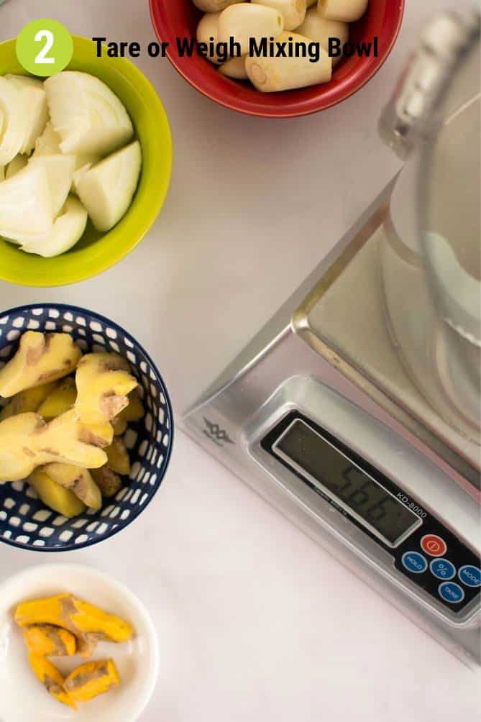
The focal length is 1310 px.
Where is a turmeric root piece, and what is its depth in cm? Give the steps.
Pixel: (73, 617)
Opposite edges: (17, 607), (133, 630)
Size in the image = sqrt((133 - 17)^2 + (630 - 607)^2) = 118 px
Physical size: about 5.1 cm
Distance from the camera = focal length * physical size / size in the image = 1310 * 5.1 / 118 = 56.6 cm
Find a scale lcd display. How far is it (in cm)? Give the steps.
Pixel: (346, 482)
Opposite edges: (284, 431), (408, 533)
Size in the image = sqrt((408 - 284)^2 + (533 - 431)^2) = 161 px
Physical size: about 6.3 cm
Distance from the camera = focal length * physical size / size in the image = 1310 * 6.3 / 161 = 51.3 cm
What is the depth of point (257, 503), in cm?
58.3
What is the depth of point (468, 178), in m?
0.42
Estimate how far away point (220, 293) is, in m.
0.58
